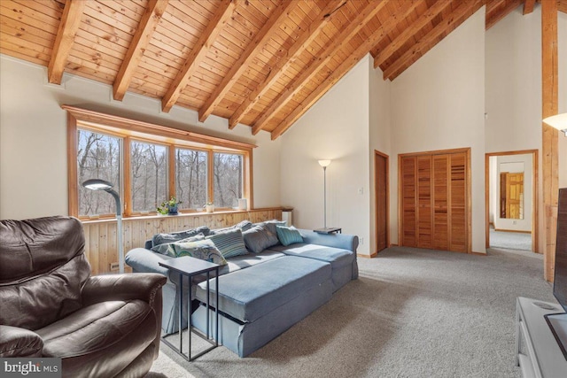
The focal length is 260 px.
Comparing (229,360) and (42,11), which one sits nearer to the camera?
(229,360)

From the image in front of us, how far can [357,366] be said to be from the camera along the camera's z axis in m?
1.76

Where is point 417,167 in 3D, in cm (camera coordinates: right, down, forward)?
(281, -45, 540)

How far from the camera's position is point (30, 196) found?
268cm

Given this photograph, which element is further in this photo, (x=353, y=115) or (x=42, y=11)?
(x=353, y=115)

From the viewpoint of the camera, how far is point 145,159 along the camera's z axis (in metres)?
3.90

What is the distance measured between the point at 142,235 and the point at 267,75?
3071 mm

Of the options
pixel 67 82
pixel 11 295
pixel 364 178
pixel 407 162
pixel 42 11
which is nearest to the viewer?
pixel 11 295

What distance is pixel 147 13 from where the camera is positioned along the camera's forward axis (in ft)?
8.68

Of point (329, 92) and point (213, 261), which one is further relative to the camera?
point (329, 92)

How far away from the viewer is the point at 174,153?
4.18 metres

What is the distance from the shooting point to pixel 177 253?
2.46m

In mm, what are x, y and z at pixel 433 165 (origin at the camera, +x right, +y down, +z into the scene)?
(3041, -484, 5227)

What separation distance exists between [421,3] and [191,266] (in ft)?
16.4

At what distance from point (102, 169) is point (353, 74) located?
14.3ft

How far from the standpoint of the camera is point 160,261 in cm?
219

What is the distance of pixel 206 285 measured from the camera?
1.97m

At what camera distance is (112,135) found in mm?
3518

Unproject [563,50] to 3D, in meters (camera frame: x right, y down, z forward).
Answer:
(4.87, -2.43, 4.50)

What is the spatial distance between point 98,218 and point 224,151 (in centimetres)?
235

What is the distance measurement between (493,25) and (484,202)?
143 inches

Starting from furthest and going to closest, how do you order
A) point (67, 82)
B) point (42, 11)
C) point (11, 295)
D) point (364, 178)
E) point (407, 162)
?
1. point (407, 162)
2. point (364, 178)
3. point (67, 82)
4. point (42, 11)
5. point (11, 295)

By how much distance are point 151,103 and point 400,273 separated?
4.36 meters
